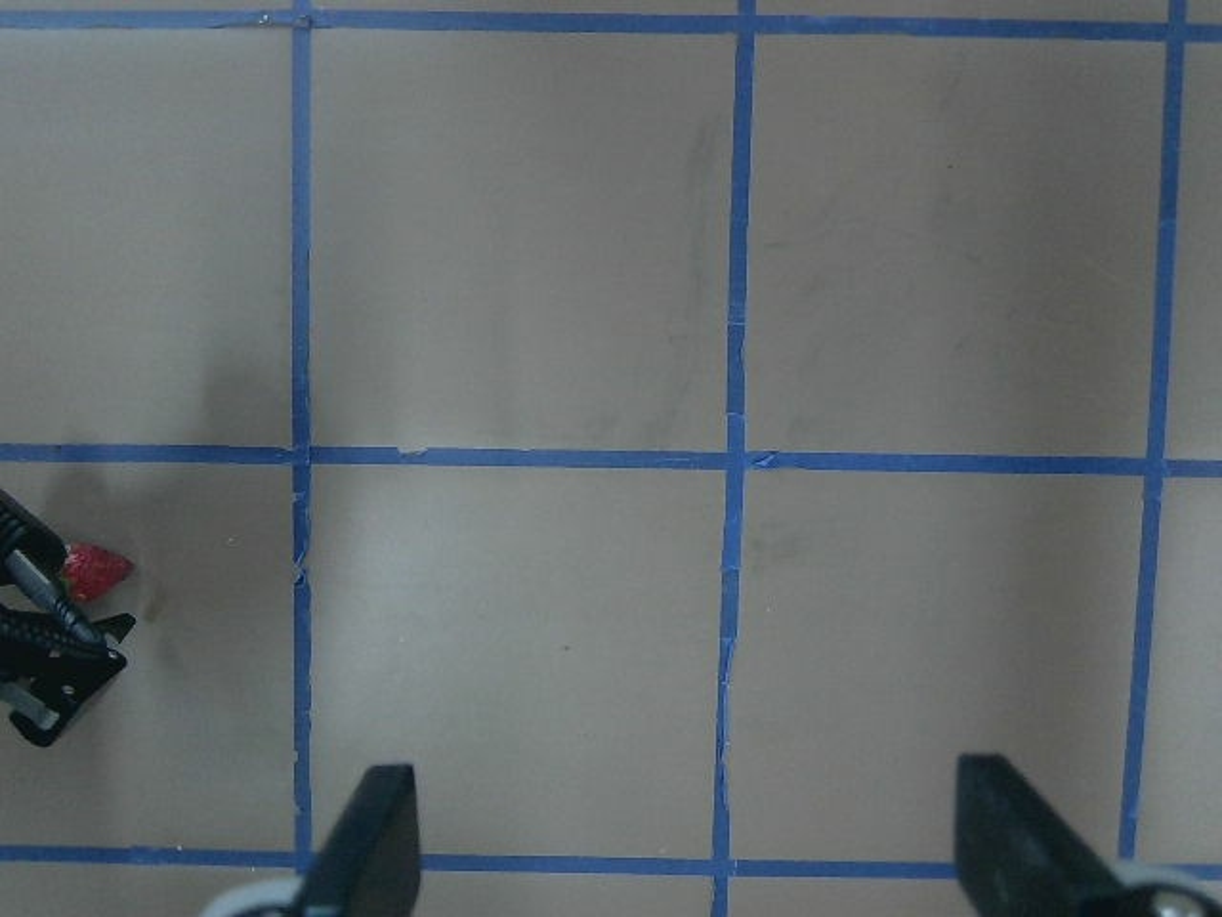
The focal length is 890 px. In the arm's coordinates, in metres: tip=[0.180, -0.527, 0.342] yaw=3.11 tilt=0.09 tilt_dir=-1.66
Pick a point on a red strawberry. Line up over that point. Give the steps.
Red strawberry: pixel (90, 572)
Going straight down, the gripper lands at: (639, 558)
Error right in the image ~ -0.296 m
Error up in the image ~ 0.002 m
Image right, in the arm's axes = (cos(yaw), sin(yaw)) = (cos(3.11), sin(3.11)) = (-1.000, 0.032)
Image up, in the arm's axes = (-sin(yaw), cos(yaw)) = (-0.032, -1.000)
Move = error right * image right + error up * image up = -0.296 * (-1.000, 0.032) + 0.002 * (-0.032, -1.000) = (0.296, -0.011) m
Target = tip + move = (0.180, -0.527) + (0.296, -0.011) = (0.476, -0.538) m
Distance to move = sqrt(0.296**2 + (-0.011)**2) = 0.296 m
Lined up to begin with (within 0.02 m)? 0.296 >= 0.02, so no
